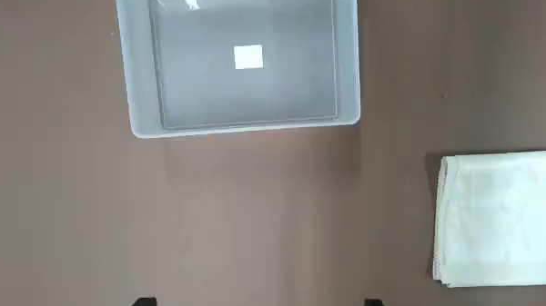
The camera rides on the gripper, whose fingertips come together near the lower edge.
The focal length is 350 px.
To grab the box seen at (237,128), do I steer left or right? Measured against the claw, the box lies left.
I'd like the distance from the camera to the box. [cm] In camera coordinates, the box has a depth of 50.6 centimeters.
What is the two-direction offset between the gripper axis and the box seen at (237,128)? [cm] Aligning the claw with the box seen at (237,128) in gripper coordinates takes 6.2 centimeters left and 9.4 centimeters up.
